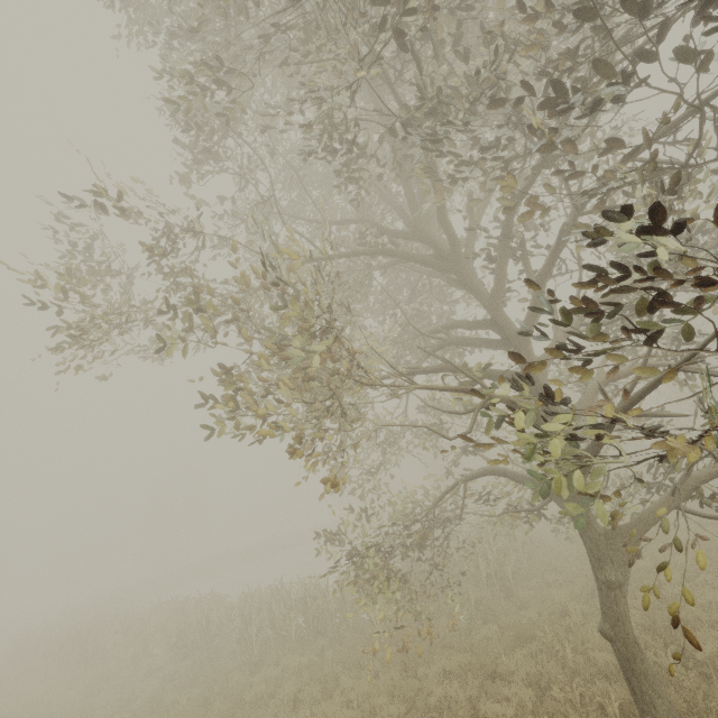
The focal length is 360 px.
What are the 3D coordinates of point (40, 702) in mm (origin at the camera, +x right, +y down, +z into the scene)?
(-12043, 13020, 13594)

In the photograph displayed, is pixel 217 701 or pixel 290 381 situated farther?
pixel 217 701

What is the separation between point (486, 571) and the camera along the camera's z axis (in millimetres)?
11195

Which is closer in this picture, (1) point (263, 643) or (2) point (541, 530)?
(1) point (263, 643)

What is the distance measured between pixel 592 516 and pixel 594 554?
59 centimetres

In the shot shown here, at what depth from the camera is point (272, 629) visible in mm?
11922

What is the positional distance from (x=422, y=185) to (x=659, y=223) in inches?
181

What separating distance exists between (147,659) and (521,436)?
19.2 m

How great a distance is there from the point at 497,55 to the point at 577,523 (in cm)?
517

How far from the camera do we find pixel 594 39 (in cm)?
468

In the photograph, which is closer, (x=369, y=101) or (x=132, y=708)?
(x=369, y=101)

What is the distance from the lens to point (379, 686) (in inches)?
318

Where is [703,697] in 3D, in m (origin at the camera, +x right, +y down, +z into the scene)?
(5.36, 5.26, 5.58)

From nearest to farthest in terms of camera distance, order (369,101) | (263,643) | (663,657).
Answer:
(663,657)
(369,101)
(263,643)

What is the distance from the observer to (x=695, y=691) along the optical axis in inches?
223

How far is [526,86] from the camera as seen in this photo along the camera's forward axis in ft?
12.5

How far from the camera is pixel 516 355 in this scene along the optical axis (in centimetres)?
325

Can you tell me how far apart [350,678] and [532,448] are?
400 inches

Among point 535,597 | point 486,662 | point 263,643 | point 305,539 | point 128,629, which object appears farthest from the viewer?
point 305,539

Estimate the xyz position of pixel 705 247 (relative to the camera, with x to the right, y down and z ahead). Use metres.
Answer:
(6.38, -2.06, 6.62)

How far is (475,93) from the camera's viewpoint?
4.32m

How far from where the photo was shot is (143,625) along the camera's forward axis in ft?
54.2
